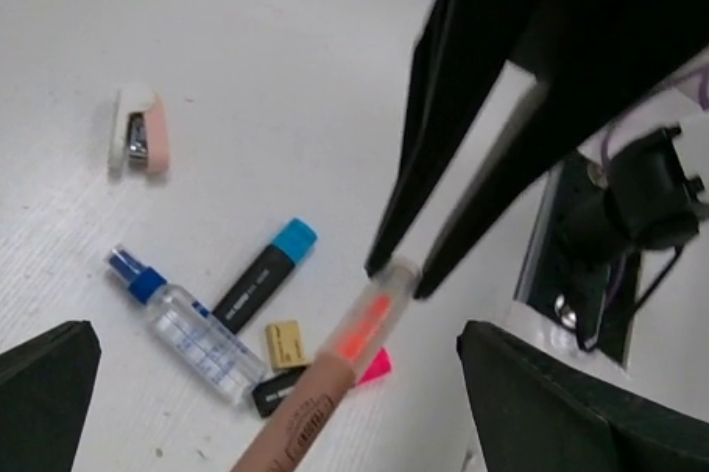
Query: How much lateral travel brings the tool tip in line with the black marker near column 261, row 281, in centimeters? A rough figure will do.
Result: 2cm left or so.
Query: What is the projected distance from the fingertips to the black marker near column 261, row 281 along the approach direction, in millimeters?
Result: 187mm in the pointing direction.
